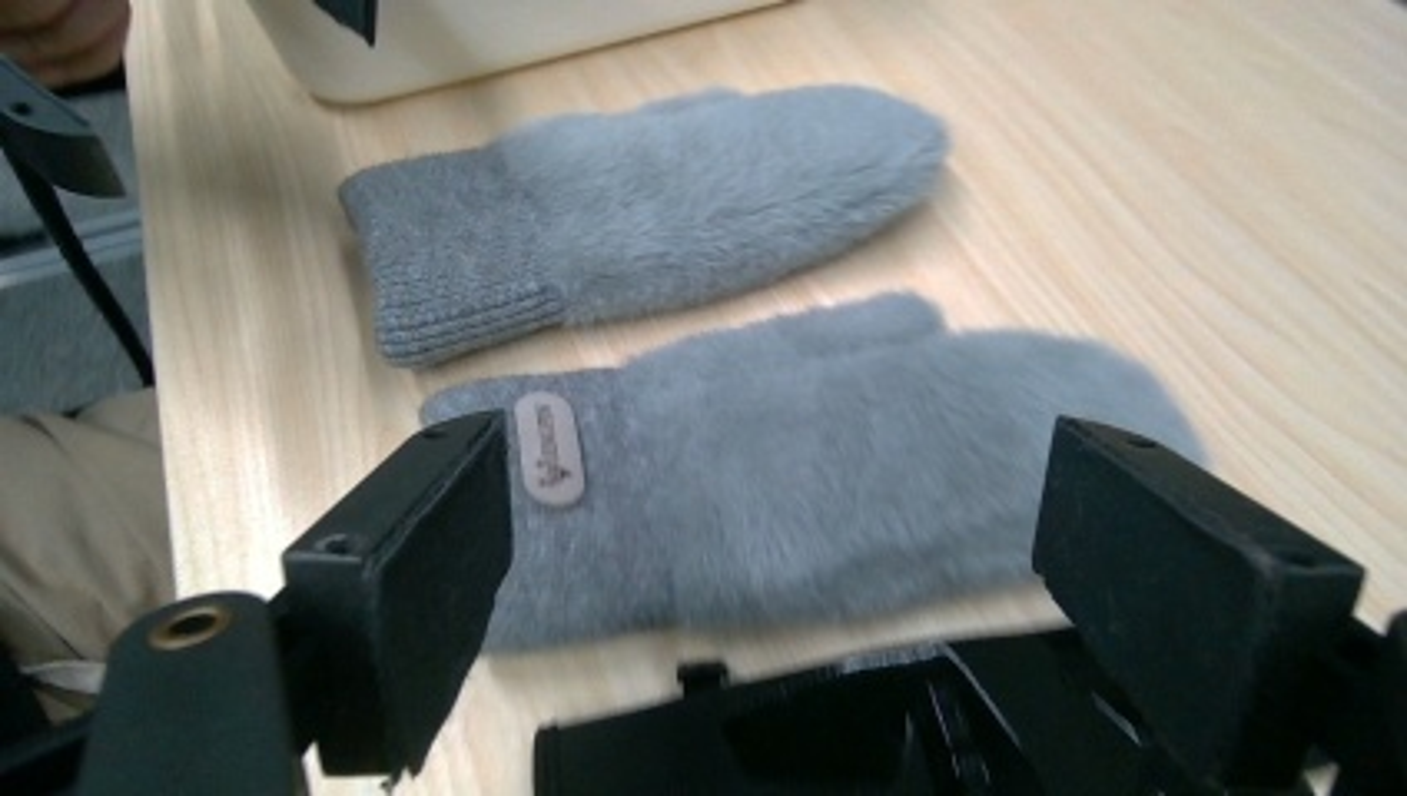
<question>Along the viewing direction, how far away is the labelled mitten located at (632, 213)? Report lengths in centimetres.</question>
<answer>Its depth is about 25.2 centimetres.</answer>
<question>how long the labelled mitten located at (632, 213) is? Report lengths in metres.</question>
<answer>Somewhere around 0.209 metres.</answer>
